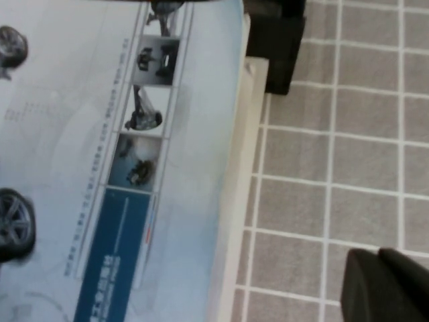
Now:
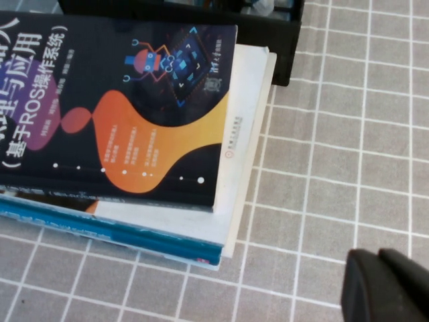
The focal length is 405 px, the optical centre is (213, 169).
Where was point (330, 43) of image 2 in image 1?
[347, 21]
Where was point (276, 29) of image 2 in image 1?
[266, 27]
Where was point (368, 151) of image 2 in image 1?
[410, 194]
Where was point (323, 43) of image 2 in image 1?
[337, 21]
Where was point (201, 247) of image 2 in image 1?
out of view
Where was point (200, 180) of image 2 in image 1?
out of view
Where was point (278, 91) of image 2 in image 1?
[274, 103]
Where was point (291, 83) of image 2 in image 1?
[293, 90]
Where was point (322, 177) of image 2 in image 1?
[343, 240]
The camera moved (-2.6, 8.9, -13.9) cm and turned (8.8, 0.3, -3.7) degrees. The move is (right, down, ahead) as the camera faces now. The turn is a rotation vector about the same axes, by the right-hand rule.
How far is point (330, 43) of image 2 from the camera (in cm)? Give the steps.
In image 1: (347, 21)
Lens distortion: small
Corrected for the turn = (347, 21) rotated by (-8.8, -0.3, 3.7) degrees = (346, 97)
Shift in y = 97 - 43 = 54 px
Pixels from centre = 97 - 169 = -72 px
Depth = (focal length * move down - pixels from centre * move ahead) / shift = (405 * 8.9 - (-72) * (-13.9)) / 54 = (3604.5 - 1000.8) / 54 = 2603.7 / 54 = 48.2 cm
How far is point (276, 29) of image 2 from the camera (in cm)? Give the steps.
In image 1: (266, 27)
Lens distortion: small
Corrected for the turn = (266, 27) rotated by (-8.8, -0.3, 3.7) degrees = (269, 97)
Shift in y = 97 - 29 = 68 px
Pixels from centre = 97 - 169 = -72 px
Depth = (focal length * move down - pixels from centre * move ahead) / shift = (405 * 8.9 - (-72) * (-13.9)) / 68 = (3604.5 - 1000.8) / 68 = 2603.7 / 68 = 38.3 cm
